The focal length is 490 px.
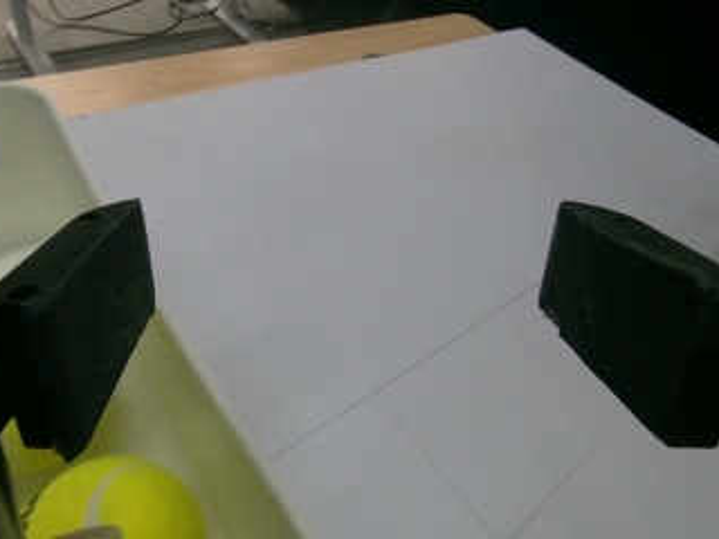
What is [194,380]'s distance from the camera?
0.15 meters

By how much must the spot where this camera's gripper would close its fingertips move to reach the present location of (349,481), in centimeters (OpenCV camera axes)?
(0.0, 10.6, 12.5)

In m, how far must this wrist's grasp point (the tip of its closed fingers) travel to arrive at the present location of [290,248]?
0.22

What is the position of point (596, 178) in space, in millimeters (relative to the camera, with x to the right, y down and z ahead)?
(222, -86, 480)

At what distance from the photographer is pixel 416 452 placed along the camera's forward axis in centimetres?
25.1

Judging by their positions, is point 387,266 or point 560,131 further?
point 560,131

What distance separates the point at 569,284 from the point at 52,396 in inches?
3.49

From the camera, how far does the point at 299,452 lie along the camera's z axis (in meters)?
0.24

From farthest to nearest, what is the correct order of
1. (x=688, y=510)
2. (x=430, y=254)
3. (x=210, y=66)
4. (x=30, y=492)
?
(x=210, y=66), (x=430, y=254), (x=688, y=510), (x=30, y=492)

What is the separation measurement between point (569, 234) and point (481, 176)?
35.4 centimetres

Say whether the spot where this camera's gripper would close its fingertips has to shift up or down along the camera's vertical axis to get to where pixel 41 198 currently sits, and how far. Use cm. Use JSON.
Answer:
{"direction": "up", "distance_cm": 3.5}

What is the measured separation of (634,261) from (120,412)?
0.22 meters

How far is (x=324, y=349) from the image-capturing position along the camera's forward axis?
0.28 m

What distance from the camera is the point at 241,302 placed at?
0.28 meters

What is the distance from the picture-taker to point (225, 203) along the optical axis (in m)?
0.34

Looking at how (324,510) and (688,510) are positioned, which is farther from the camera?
(688,510)

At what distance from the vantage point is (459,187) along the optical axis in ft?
1.36

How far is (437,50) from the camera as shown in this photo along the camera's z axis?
60.0cm

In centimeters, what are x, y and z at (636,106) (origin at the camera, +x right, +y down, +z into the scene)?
(33.6, -19.8, 62.2)

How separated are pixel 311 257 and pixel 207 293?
0.239ft

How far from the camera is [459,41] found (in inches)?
27.10

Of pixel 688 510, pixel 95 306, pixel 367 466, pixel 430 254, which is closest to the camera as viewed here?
pixel 95 306

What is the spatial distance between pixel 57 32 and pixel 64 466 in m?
2.10

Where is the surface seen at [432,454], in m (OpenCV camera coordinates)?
(0.037, 0.095, 0.253)

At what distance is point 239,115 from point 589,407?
1.113ft

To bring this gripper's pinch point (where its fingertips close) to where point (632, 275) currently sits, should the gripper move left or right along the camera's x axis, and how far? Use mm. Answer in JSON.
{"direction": "right", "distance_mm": 47}

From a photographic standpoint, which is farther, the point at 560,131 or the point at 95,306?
the point at 560,131
